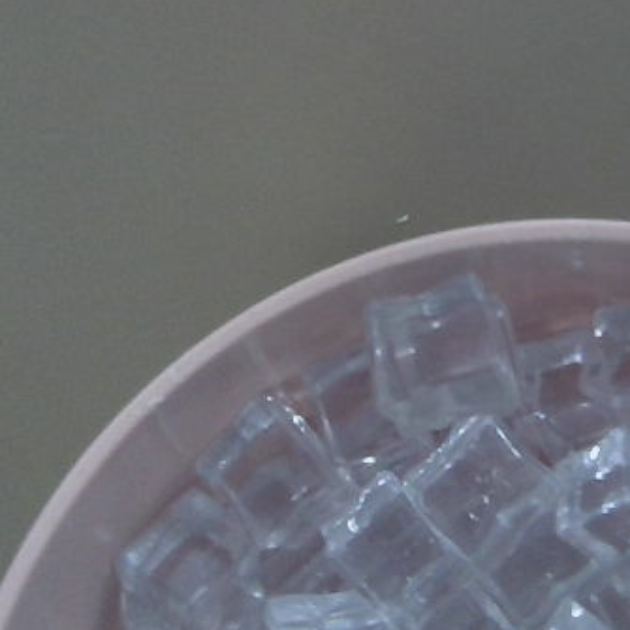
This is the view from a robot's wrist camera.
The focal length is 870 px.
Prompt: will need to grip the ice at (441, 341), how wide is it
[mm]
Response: 27

